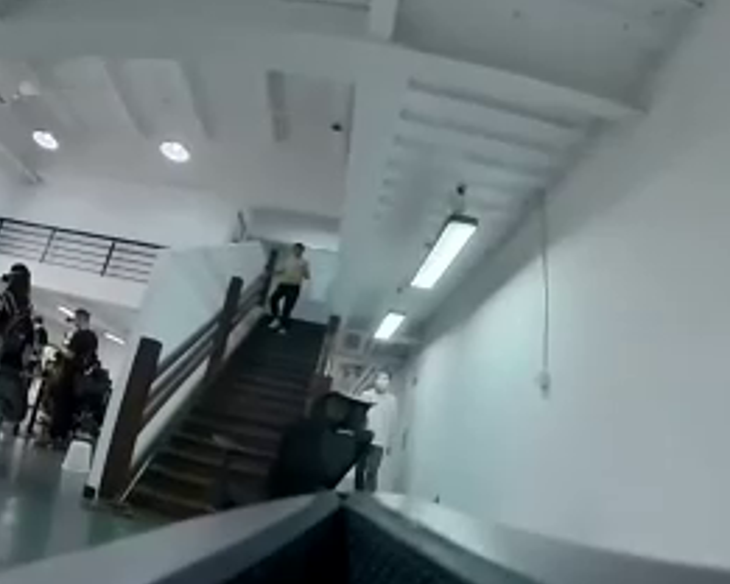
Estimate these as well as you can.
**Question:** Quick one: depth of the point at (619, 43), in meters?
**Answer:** approx. 1.524 meters

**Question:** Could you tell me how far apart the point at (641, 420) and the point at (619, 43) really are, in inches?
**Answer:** approx. 61.9 inches

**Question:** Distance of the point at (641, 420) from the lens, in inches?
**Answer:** approx. 56.4 inches

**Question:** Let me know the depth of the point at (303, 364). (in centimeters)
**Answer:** approx. 524.8 centimeters

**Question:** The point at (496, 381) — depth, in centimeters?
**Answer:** approx. 293.6 centimeters

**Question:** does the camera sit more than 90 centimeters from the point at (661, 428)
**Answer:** yep

